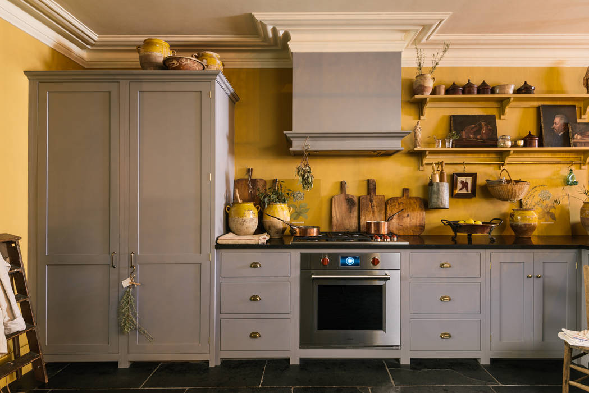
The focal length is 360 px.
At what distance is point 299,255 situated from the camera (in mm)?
2656

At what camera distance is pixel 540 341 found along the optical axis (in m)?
2.65

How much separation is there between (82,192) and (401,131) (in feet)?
8.08

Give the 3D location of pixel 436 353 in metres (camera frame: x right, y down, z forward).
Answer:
(1.05, 1.17, 2.65)

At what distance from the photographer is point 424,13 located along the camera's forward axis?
8.87 ft

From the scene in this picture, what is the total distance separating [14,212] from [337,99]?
2.53 metres

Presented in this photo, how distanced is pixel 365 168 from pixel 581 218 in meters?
1.84

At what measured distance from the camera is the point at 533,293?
2648 mm

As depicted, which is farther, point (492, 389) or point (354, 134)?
point (354, 134)

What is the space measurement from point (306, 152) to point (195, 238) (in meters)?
1.19

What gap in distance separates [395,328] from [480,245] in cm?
88

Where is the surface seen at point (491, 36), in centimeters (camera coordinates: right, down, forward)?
(170, -138, 307)

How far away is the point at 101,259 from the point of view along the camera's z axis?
259cm

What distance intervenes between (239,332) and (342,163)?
5.60ft

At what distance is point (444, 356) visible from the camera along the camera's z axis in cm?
264

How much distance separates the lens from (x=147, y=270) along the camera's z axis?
2598mm

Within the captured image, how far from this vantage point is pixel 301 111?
2955 millimetres

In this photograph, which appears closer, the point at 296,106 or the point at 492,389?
the point at 492,389

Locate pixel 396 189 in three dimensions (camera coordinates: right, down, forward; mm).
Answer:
(944, -65, 3314)

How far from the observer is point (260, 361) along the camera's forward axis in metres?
2.71
